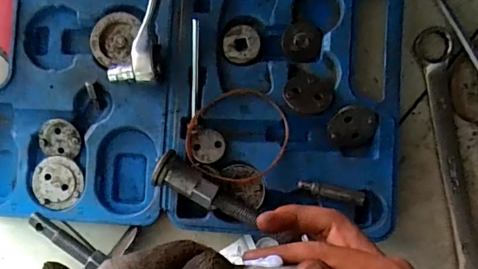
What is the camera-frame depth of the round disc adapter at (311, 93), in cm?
38.0
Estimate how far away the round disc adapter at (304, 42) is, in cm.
39.9
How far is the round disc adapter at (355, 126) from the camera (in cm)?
38.7
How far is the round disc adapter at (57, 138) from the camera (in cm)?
42.5
